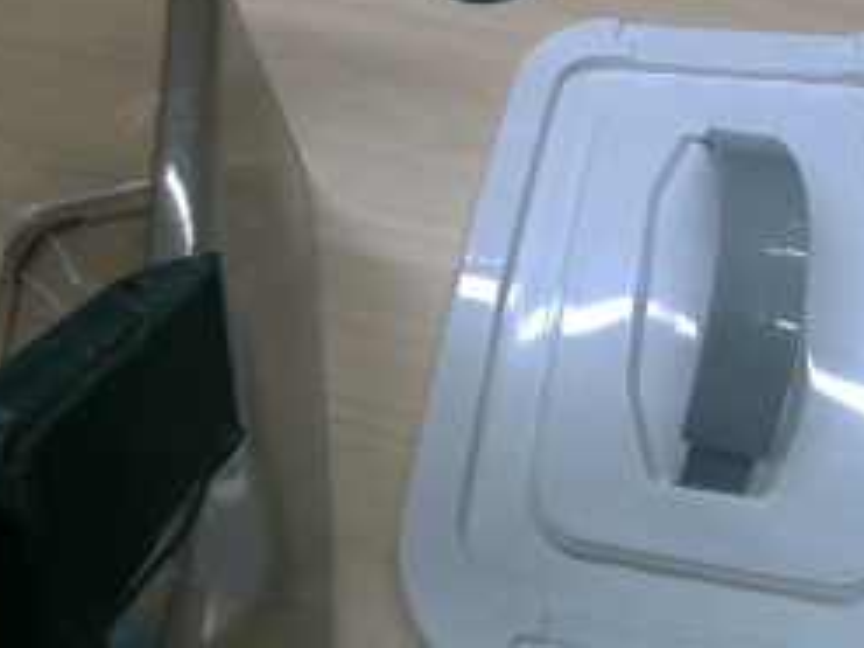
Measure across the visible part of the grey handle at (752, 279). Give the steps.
Actual size: about 11.0 cm
Opposite edges: (734, 493), (765, 137)
Size in the image = sqrt((765 - 734)^2 + (493 - 137)^2) = 357 px
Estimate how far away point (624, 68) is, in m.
0.300
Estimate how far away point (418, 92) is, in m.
0.315
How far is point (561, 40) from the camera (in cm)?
30.7
